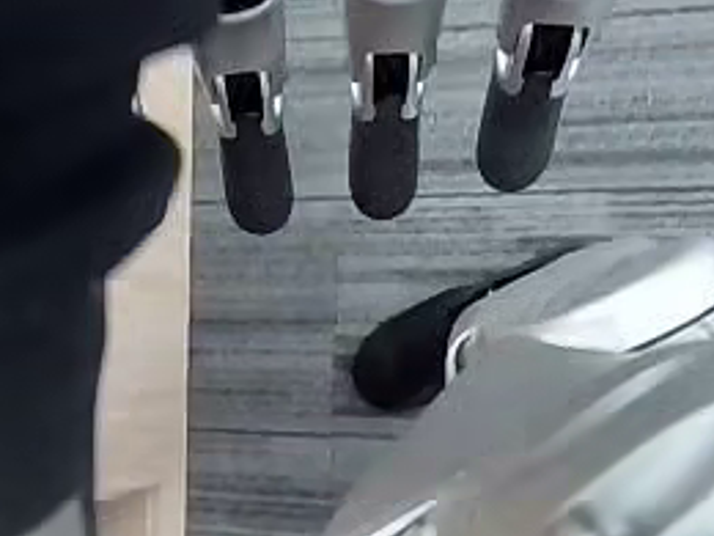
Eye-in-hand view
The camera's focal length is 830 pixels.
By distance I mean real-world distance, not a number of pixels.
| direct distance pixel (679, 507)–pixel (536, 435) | 29 mm |
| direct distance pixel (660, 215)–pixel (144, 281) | 367 mm |
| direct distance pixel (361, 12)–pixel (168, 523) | 536 mm |
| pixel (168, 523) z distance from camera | 617 mm |
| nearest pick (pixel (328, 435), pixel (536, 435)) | pixel (536, 435) |
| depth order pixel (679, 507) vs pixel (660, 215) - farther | pixel (660, 215) |
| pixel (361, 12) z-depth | 165 mm |
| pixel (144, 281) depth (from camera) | 611 mm |
